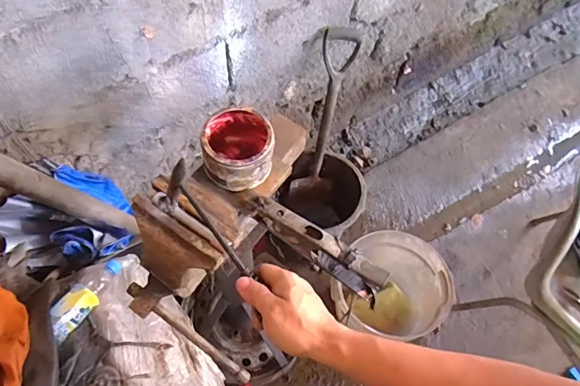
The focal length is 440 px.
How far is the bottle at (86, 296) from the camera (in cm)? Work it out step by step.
Edge pixels: (52, 330), (121, 261)
Real size ≈ 21.0 cm
Size in the image = √((121 - 52)² + (330 - 261)²) = 98 px
Depth = focal length × real size / size in the image = 440 × 21.0 / 98 = 94.3 cm
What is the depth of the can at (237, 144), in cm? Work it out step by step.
Edge pixels: (237, 107), (237, 191)
Real size ≈ 12.9 cm
Size in the image = 191 - 107 = 84 px
Depth = focal length × real size / size in the image = 440 × 12.9 / 84 = 67.6 cm
